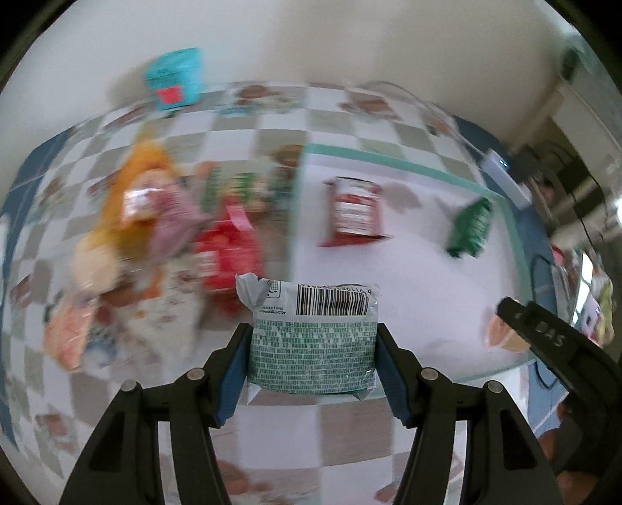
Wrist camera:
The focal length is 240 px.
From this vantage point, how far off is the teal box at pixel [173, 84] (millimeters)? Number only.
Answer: 223
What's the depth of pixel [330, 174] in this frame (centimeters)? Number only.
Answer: 24.1
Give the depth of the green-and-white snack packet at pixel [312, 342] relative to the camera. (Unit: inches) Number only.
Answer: 3.7
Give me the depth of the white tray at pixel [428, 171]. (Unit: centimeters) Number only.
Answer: 23.9
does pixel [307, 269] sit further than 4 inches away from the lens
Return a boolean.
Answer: True
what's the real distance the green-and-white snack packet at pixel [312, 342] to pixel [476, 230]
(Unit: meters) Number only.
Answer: 0.206
